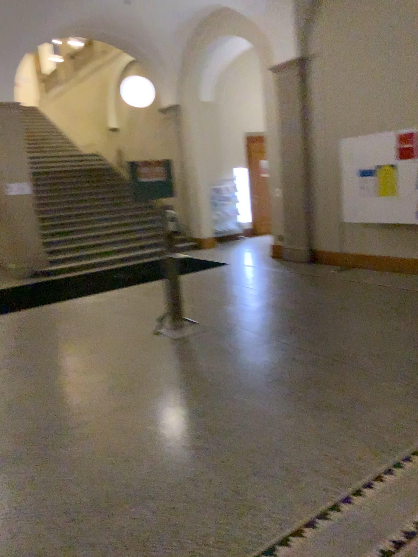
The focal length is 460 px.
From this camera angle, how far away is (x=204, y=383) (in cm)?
360

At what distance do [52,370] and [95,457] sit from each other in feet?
5.28

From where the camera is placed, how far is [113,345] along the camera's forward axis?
4.61m

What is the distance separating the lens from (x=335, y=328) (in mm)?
4508

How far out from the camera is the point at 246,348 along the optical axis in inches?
167

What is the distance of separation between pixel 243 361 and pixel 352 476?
168cm

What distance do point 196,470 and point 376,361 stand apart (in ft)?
6.23

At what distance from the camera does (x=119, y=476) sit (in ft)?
8.24

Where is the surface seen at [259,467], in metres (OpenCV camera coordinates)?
(0.27, 1.05, 2.48)

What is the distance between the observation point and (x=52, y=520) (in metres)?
2.22

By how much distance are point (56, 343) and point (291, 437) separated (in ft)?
9.73

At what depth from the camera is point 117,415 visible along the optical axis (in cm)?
319

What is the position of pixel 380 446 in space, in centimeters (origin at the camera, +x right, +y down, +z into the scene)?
(97, 97, 259)

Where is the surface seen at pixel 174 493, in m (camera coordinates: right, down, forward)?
(-0.17, 1.12, 2.33)

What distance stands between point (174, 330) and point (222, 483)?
8.38 ft

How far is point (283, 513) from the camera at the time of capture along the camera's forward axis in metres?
2.14

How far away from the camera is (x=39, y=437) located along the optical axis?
9.88 feet
